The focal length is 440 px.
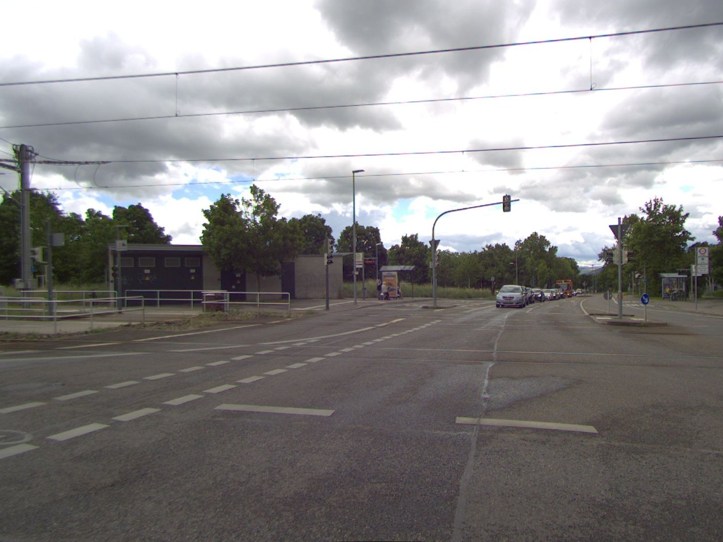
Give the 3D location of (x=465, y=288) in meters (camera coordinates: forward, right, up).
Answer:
(61.82, 14.59, -2.37)

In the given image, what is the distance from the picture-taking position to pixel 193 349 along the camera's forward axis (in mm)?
10240

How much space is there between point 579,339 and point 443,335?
3.58m

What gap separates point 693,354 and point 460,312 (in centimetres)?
1163

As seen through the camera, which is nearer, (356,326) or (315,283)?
(356,326)

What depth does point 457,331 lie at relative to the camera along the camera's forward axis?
13287 millimetres

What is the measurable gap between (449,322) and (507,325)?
6.76 feet

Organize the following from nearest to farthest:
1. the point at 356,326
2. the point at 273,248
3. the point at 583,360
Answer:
the point at 583,360 < the point at 356,326 < the point at 273,248

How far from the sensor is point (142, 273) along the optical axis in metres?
29.9

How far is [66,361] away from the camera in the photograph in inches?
346

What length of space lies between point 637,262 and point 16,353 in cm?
6485

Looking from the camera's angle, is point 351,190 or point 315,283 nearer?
point 351,190

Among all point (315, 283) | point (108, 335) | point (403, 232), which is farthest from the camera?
point (403, 232)

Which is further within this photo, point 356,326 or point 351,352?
point 356,326

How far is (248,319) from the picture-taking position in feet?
58.3

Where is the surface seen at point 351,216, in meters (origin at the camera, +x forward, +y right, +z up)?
(60.51, -1.31, 7.16)

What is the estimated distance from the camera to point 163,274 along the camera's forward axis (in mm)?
30460

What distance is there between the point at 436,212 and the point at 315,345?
17.8 meters

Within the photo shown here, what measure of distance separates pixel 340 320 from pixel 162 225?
3693 centimetres

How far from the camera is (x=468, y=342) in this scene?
11.1 metres

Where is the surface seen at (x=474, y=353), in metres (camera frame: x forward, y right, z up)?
(9.39, 2.41, -1.69)

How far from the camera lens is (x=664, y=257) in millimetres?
50194

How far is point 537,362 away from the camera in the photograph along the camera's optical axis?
27.4 feet
